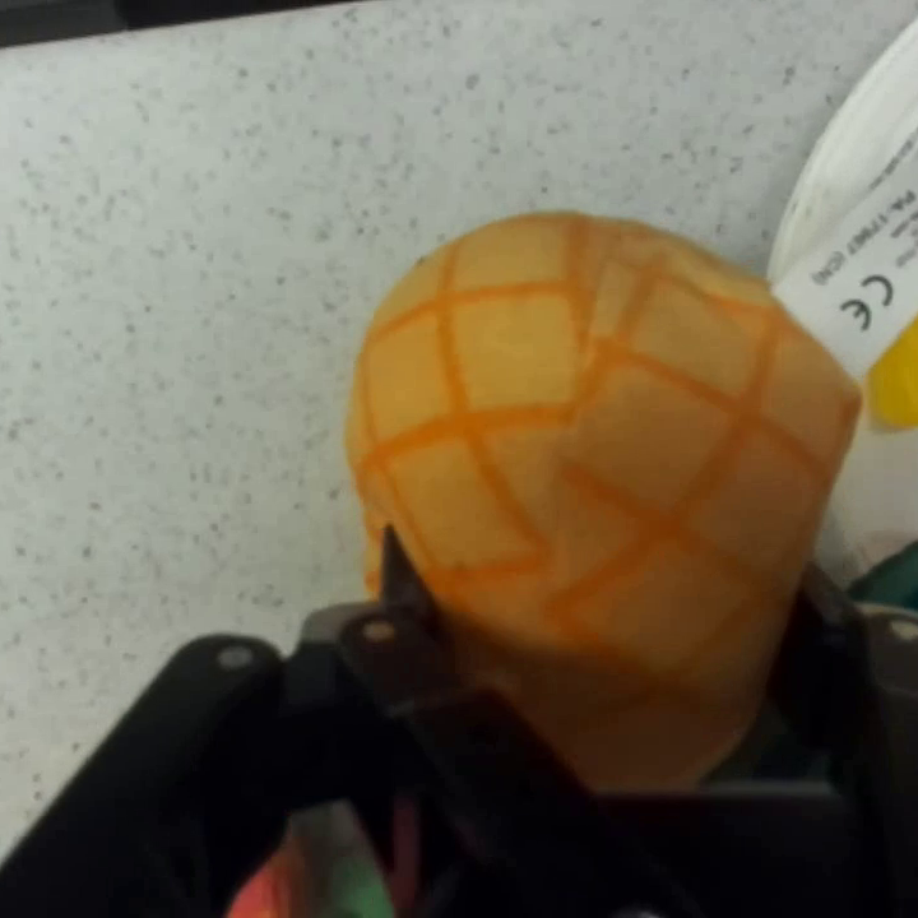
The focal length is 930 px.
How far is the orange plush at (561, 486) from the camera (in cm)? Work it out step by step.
True size: about 7.3 cm
Edge pixels: (348, 414), (802, 568)
Size in pixels = sqrt((802 - 348)^2 + (568 - 414)^2) = 479 px
Distance = focal length * true size / size in pixels = 930 * 7.3 / 479 = 14.2 cm
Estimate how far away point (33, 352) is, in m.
0.19
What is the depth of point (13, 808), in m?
0.21
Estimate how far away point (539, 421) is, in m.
0.13
